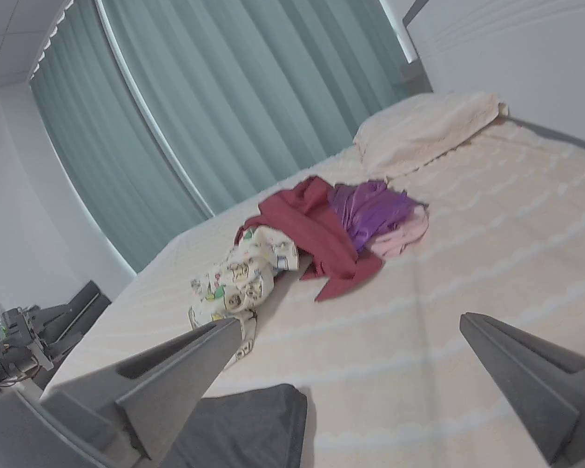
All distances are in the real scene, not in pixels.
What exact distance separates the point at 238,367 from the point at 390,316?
248 millimetres

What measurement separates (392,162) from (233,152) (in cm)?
135.0

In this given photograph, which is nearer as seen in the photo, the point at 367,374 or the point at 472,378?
the point at 472,378

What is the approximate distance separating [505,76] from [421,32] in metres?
0.530

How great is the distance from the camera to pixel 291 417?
232 millimetres

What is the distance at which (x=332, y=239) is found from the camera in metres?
0.369

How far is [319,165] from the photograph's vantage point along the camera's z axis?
1.170 m

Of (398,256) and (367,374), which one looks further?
(398,256)

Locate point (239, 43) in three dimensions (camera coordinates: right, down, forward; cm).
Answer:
(-38.6, -116.5, 124.3)

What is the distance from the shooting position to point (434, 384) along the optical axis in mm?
187

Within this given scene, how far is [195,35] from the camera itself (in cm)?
126.0

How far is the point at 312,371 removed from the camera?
0.945 feet

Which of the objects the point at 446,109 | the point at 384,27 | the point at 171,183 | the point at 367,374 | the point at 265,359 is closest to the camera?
the point at 367,374

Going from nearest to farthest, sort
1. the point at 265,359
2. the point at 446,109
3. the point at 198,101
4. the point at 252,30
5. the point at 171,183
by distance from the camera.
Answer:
the point at 265,359 < the point at 446,109 < the point at 252,30 < the point at 198,101 < the point at 171,183

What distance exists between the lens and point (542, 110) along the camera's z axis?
264mm

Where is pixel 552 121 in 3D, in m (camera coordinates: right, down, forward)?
(0.472, -0.196, 0.248)

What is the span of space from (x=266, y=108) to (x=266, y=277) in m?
1.329

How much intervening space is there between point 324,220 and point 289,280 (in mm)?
139

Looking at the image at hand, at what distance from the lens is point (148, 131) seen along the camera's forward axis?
1.713 meters

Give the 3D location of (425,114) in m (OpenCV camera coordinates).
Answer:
(0.351, -0.320, 0.533)

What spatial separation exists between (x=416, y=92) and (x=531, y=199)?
3.546ft

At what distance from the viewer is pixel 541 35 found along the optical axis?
16.9 cm

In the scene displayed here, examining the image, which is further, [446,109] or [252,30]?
[252,30]
